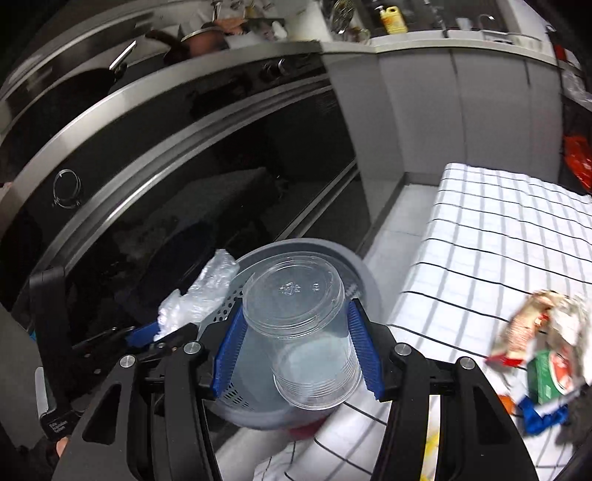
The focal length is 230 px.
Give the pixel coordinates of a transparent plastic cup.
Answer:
[303, 326]

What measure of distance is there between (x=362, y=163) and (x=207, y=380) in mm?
772

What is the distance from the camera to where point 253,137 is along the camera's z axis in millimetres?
390

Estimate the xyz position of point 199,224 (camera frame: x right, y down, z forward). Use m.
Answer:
(-0.165, -0.046, 0.356)

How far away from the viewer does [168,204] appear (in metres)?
0.307

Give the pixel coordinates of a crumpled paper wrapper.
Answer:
(536, 318)

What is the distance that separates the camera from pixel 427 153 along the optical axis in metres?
0.914

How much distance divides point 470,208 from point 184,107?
0.481m

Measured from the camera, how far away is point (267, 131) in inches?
16.10

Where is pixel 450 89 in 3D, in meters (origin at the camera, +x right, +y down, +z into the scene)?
(0.646, -0.685, 0.606)

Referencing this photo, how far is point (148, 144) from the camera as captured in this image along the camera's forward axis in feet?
0.832

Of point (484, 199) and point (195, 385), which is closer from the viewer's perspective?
point (195, 385)

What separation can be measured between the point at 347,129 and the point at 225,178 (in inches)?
17.35

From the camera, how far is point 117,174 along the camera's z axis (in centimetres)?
22.9

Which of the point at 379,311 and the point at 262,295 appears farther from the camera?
the point at 379,311

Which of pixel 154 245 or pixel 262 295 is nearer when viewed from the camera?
pixel 262 295

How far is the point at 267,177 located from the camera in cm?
43.8

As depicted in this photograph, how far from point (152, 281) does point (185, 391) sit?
328mm

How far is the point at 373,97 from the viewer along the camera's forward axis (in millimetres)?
699

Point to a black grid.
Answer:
[499, 236]

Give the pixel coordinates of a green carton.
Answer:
(551, 377)
